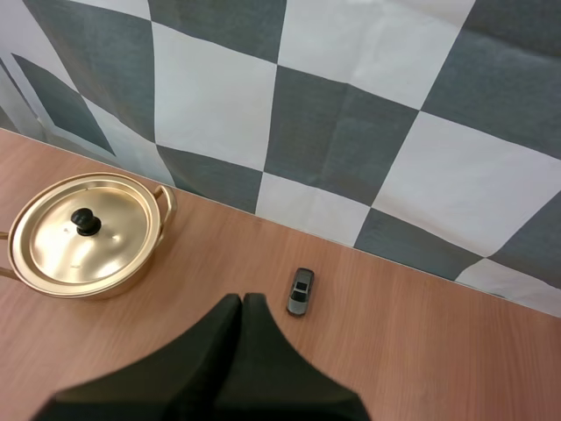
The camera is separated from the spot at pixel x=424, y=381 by 0.42 m.
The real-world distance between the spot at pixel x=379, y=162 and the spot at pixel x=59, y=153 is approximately 0.51 m.
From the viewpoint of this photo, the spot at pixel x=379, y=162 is 0.40 m away.
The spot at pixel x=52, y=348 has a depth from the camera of 0.40 m.
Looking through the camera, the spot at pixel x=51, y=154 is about 0.55 m away.
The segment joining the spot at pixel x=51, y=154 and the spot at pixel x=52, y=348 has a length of 0.32 m.
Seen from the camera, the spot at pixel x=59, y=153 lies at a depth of 0.56 m.
